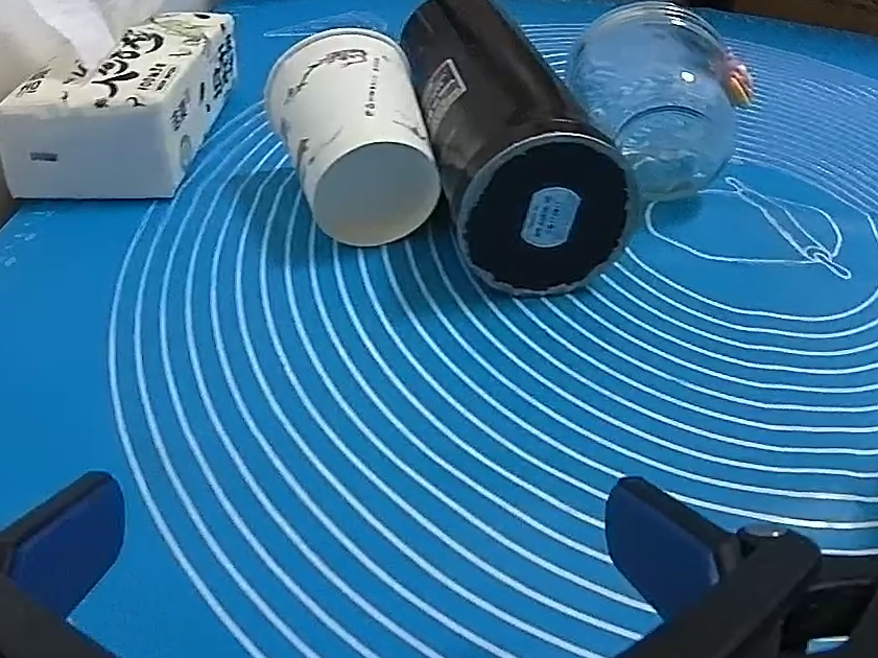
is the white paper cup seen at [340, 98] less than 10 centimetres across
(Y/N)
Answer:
Y
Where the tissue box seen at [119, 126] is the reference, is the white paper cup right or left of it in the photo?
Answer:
right
